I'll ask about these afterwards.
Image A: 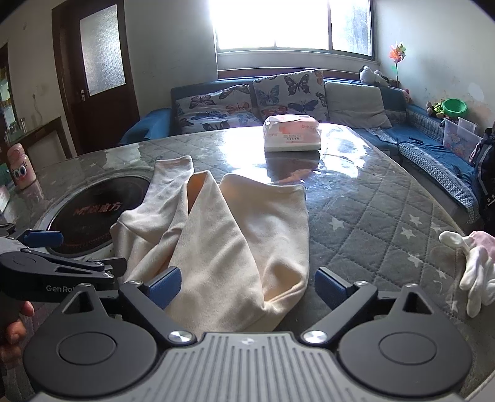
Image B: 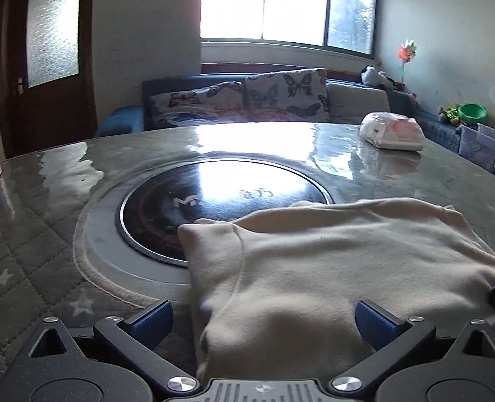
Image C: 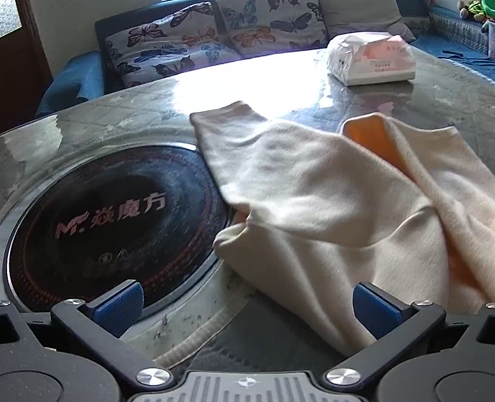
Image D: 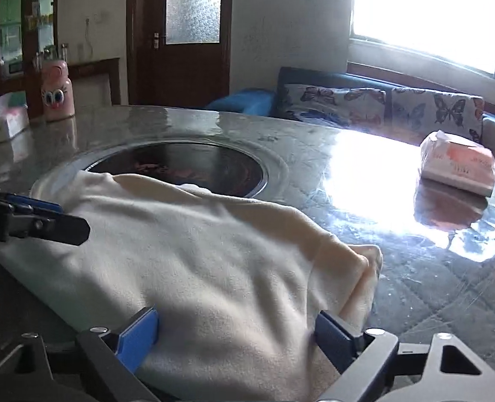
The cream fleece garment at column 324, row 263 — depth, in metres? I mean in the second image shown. Estimated at 0.2 meters.
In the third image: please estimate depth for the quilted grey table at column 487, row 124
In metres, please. About 0.3 meters.
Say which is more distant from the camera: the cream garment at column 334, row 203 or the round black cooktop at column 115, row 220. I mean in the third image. My answer is the round black cooktop.
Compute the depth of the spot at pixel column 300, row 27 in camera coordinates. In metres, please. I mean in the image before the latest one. 1.7 meters, roughly.
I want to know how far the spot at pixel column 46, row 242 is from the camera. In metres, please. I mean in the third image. Estimated at 0.3 meters.
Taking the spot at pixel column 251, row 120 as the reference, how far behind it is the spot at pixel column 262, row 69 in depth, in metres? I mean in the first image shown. The spot at pixel column 262, row 69 is farther by 0.4 meters.
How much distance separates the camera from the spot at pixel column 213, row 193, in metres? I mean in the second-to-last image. Maybe 0.3 meters.
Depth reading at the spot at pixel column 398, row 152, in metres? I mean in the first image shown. The spot at pixel column 398, row 152 sits about 1.4 meters away.
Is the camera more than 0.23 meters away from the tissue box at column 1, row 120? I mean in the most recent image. yep
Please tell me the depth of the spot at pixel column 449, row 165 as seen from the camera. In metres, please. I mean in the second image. 0.5 meters or so.
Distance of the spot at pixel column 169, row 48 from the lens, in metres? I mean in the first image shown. The camera is 1.5 meters from the spot at pixel column 169, row 48.
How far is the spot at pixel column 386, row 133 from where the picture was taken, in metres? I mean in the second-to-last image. I'd estimate 0.2 meters.
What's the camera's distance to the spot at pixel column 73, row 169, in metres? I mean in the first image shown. Roughly 0.5 meters.
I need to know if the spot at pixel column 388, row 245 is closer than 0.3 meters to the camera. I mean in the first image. yep
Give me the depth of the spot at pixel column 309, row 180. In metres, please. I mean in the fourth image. 0.4 meters.
